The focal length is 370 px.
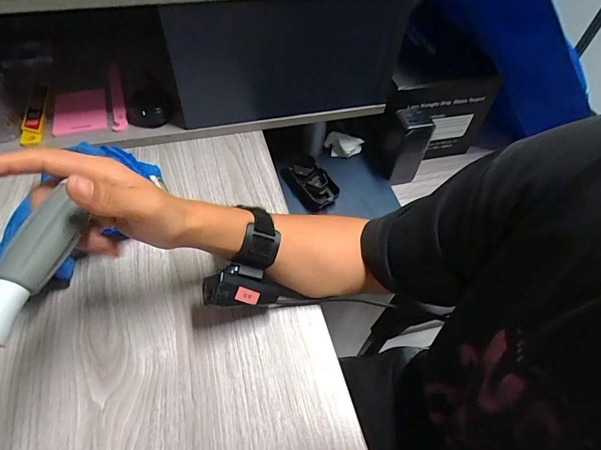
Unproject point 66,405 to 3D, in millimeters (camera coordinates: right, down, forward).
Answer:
(-205, 159, 322)

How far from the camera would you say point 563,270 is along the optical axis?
22.8 cm

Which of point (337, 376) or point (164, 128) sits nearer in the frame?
point (337, 376)

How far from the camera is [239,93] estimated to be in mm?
562

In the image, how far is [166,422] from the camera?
320 mm

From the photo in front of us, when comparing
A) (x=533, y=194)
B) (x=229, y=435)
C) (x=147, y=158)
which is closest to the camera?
(x=533, y=194)

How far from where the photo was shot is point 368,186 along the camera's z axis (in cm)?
64.4

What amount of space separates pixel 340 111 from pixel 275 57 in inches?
4.87

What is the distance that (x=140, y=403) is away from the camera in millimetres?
328

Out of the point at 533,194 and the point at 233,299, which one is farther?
the point at 233,299

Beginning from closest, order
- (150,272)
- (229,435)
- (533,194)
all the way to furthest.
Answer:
(533,194), (229,435), (150,272)

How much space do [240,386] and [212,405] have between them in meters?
0.028

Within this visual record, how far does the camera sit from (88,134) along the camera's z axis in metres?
0.495

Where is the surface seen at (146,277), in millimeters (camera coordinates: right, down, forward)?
(-168, 57, 400)

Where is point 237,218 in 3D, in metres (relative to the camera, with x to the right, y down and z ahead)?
(-0.057, -0.006, 0.331)

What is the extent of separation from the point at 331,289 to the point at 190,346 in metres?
0.151

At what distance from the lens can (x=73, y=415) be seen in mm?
318

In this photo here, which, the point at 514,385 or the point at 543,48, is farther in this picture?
the point at 543,48

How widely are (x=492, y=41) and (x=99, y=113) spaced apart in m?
0.585

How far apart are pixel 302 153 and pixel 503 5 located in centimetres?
35.2

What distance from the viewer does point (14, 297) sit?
0.696 ft

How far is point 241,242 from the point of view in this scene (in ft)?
1.081

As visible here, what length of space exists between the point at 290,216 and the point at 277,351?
135 millimetres
